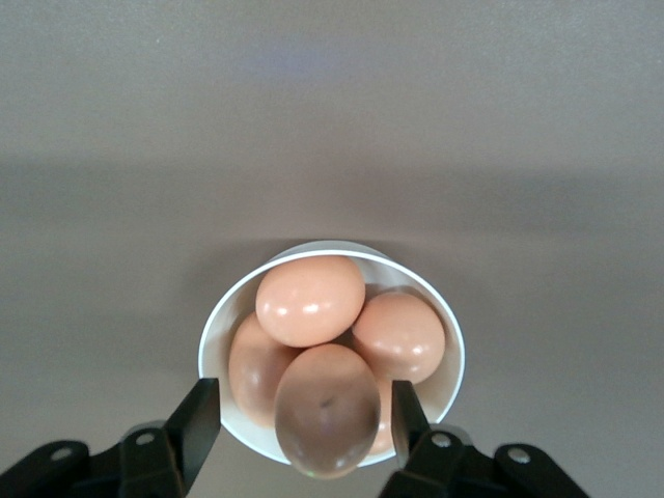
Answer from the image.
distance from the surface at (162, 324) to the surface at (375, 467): 161 mm
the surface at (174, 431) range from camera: 118 mm
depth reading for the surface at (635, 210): 203 mm
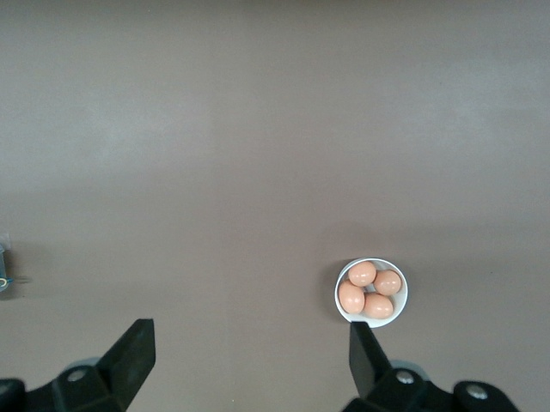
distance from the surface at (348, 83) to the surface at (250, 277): 368 mm
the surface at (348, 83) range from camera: 543 mm
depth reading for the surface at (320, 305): 589 mm
